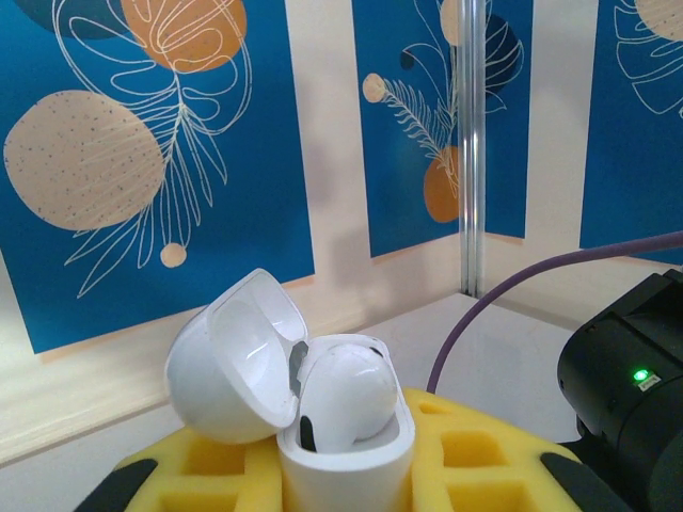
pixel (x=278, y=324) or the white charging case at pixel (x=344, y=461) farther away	pixel (x=278, y=324)
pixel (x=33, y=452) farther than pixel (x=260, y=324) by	465 mm
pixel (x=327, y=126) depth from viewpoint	708 mm
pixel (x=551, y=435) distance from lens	492 mm
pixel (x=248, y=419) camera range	56 mm
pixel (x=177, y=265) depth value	612 mm
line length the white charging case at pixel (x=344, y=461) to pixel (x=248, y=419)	14 mm
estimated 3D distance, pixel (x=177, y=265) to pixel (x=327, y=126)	330 mm
